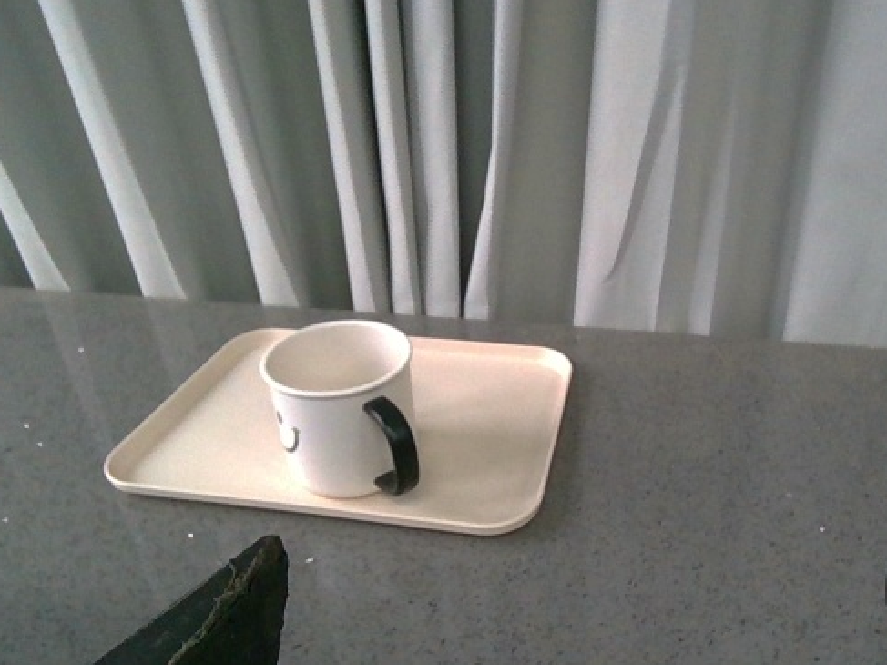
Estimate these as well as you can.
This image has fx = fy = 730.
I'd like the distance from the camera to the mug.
about 44.2 cm
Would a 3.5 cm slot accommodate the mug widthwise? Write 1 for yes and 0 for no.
0
